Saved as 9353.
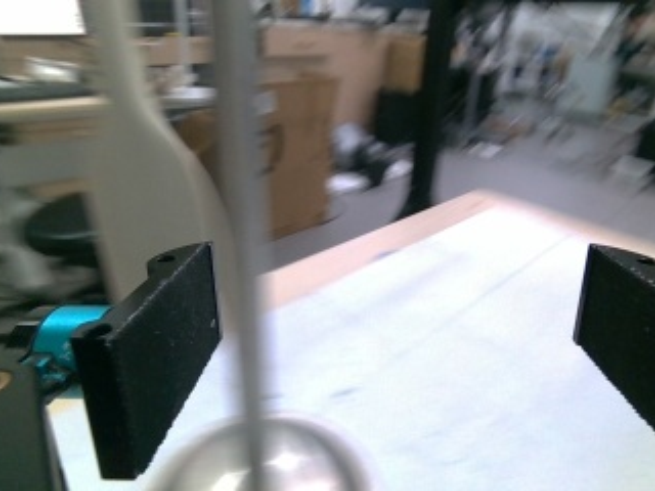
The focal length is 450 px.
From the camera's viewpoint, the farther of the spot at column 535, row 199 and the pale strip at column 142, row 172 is the spot at column 535, row 199.
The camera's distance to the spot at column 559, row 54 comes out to 4.02 m.
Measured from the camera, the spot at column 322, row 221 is 2.18 m away.
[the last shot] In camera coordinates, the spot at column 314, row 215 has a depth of 2.13 m.
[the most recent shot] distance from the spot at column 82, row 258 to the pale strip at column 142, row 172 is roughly 1.05 m
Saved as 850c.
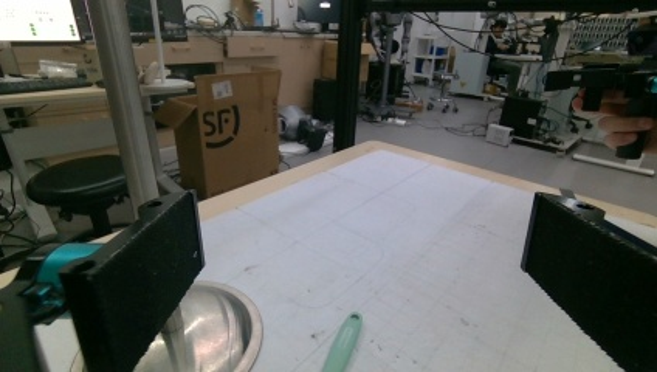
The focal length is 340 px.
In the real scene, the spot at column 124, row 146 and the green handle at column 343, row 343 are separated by 0.23 m, point to point.
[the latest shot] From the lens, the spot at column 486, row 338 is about 0.31 m away.
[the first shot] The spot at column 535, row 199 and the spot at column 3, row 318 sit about 2.56 m from each other.
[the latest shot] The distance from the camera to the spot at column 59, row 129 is 1.62 m.
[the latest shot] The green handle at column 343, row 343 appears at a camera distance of 0.29 m.
